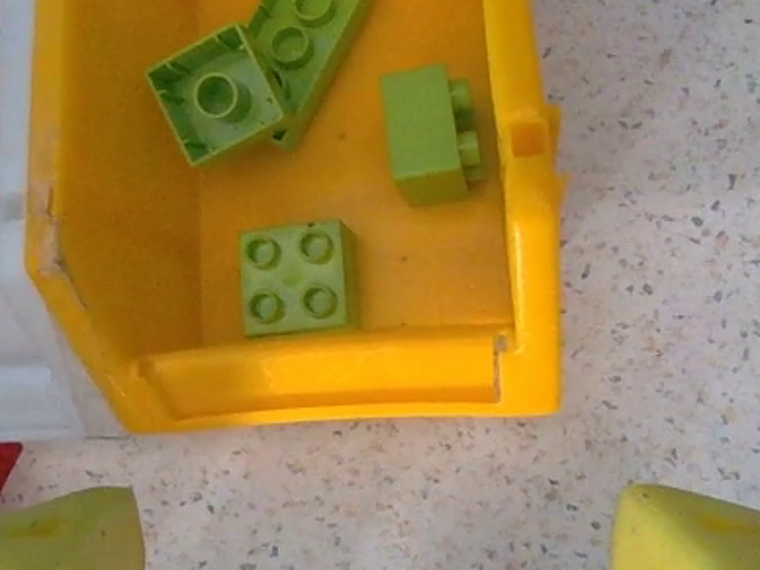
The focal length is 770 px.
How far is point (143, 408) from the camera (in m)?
0.205
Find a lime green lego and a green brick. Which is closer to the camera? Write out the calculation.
Lime green lego: pixel (296, 267), depth ≈ 22.3 cm
Green brick: pixel (310, 16), depth ≈ 24.6 cm
Compare the depths: 22.3 < 24.6
Closer to the camera: lime green lego
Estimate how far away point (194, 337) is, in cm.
23.9
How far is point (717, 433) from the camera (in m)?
0.211
